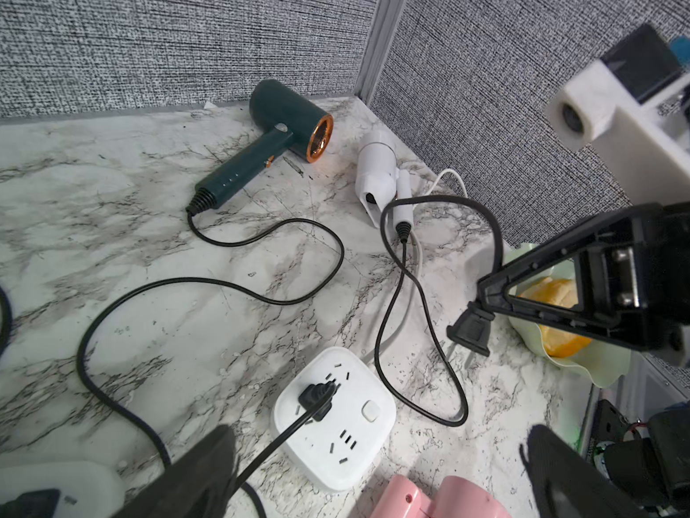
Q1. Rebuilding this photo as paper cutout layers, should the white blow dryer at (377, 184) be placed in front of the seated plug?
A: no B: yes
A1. A

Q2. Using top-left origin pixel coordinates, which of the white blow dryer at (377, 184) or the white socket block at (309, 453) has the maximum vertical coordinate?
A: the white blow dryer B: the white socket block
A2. B

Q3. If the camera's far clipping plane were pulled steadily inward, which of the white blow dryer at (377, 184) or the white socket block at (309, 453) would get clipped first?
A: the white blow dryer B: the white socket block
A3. A

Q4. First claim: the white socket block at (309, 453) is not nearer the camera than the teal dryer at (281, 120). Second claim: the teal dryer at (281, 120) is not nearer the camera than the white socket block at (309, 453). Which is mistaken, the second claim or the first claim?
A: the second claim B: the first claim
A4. B

